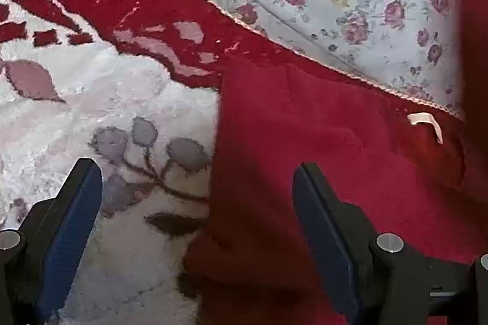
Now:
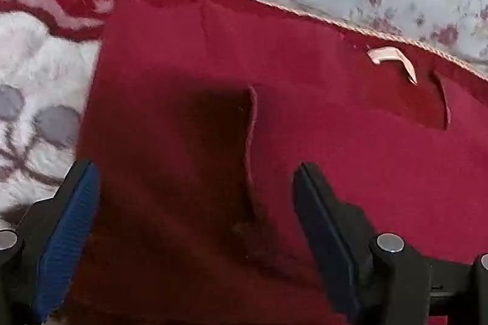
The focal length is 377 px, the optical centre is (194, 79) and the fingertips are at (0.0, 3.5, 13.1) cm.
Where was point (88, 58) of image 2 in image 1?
[202, 102]
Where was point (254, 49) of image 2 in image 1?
[323, 105]
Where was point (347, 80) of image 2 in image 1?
[388, 135]
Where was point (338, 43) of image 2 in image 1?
[383, 105]
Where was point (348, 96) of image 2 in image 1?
[389, 148]
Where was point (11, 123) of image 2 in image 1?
[148, 148]
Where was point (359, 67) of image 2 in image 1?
[399, 126]
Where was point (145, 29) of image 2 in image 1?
[250, 84]
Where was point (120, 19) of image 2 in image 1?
[231, 73]
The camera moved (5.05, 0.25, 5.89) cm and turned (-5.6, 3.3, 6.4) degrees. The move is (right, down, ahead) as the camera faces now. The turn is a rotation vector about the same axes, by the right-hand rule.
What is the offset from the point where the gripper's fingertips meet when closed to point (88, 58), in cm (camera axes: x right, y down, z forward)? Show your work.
In image 1: (202, 102)
Lens distortion: small
Corrected for the turn = (202, 102) rotated by (5.6, -3.3, -6.4) degrees = (181, 65)
Shift in x = 181 − 88 = 93 px
Pixels from centre = 181 − 194 = -13 px
Depth = (focal length × move right − pixels from centre × move ahead) ÷ shift = (377 × 5.05 − (-13) × 5.89) ÷ 93 = (1903.85 − (-76.57)) ÷ 93 = 1980.42 ÷ 93 = 21.3 cm
Right of the camera ≈ -6.2 cm
Down from the camera ≈ -1.2 cm
Offset = (right, down, depth) − fingertips = (-6.2, -1.2, 21.3) − (0.0, 3.5, 13.1) = (-6.2, -4.7, 8.2) cm
Between the fingers? no
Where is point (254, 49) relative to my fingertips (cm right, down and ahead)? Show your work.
In image 1: (323, 105)
Lens distortion: too large to triangulate
Estimated depth ≈ 22.6 cm
Right of the camera = (x − centre x) × depth ÷ focal length = (254 − 194) × 22.6 ÷ 377 = 3.6 cm
Down from the camera = (y − centre y) × depth ÷ focal length = (49 − 79) × 22.6 ÷ 377 = -1.8 cm
Offset = (right, down, depth) − fingertips = (3.6, -1.8, 22.6) − (0.0, 3.5, 13.1) = (3.6, -5.3, 9.5) cm
Between the fingers? no
